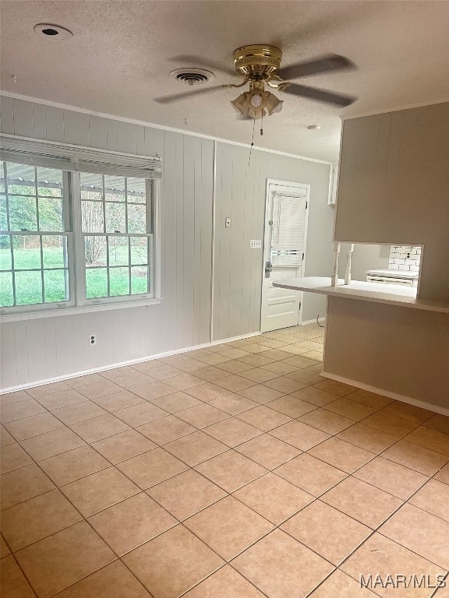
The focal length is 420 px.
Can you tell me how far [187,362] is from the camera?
455 centimetres

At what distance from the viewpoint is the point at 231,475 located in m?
2.49

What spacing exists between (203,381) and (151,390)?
521mm

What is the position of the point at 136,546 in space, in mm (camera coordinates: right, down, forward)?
(-406, 1145, 1927)

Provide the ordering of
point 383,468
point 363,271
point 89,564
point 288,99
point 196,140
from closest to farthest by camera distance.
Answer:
point 89,564
point 383,468
point 288,99
point 196,140
point 363,271

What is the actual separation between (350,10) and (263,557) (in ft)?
8.35

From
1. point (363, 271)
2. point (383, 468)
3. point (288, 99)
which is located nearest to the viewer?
point (383, 468)

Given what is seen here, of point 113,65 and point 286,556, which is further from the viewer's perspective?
point 113,65

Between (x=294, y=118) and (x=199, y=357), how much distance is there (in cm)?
267

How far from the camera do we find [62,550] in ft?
6.21

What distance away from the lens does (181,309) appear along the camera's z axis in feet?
15.6

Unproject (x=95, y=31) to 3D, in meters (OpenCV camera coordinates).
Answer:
(-0.69, -1.43, 2.22)

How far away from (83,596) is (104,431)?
1.38m

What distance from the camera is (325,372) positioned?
4.29 meters

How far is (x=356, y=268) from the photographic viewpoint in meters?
6.41

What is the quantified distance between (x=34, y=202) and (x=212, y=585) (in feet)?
10.4

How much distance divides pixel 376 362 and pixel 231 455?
6.01ft

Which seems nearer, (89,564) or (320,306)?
(89,564)

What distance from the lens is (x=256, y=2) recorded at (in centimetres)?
191

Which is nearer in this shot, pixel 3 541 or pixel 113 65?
pixel 3 541

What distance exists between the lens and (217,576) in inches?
69.6

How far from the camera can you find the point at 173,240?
4.55 m

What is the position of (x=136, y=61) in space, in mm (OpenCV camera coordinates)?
(-551, -1482, 2594)
